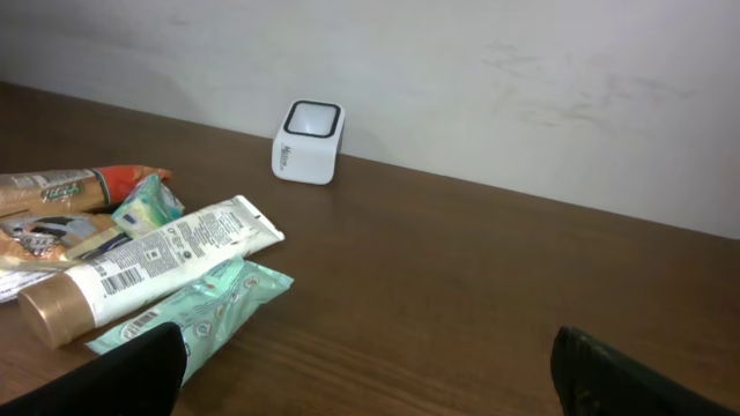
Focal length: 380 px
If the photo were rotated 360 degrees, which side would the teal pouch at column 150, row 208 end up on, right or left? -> left
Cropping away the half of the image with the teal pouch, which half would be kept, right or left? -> right
